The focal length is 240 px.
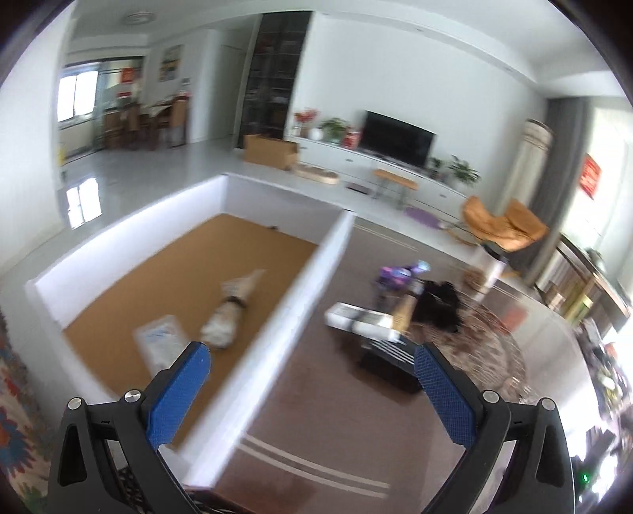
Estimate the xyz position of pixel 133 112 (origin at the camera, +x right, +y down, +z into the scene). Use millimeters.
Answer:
(-3007, -2745, 2593)

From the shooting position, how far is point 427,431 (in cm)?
24.1

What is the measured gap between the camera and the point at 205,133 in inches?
136.37

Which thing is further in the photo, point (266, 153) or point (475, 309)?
point (266, 153)

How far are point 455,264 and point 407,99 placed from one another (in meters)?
2.695

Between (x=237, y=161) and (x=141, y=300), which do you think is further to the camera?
(x=237, y=161)

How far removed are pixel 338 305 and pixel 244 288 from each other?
0.146 meters

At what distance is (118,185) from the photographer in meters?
1.829

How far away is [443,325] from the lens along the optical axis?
0.392 meters

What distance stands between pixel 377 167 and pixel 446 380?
9.623ft

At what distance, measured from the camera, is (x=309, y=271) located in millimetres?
283

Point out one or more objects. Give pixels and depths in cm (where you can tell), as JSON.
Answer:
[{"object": "flat clear packet", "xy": [160, 342]}, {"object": "purple packet", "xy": [396, 275], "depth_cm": 46.8}, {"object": "white box", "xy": [360, 320], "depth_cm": 34.2}, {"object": "dark box", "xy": [389, 363], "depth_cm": 28.3}, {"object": "white-walled bin", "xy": [317, 261], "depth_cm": 30.1}]

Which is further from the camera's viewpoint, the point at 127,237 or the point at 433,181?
the point at 433,181

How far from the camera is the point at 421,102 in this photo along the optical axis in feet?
7.027

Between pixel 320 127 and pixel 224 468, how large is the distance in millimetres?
3286

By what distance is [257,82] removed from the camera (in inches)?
99.37

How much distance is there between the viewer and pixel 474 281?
1.773 feet

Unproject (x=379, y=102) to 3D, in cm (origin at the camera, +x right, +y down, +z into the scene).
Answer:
(83.0, -208.9, 232.1)
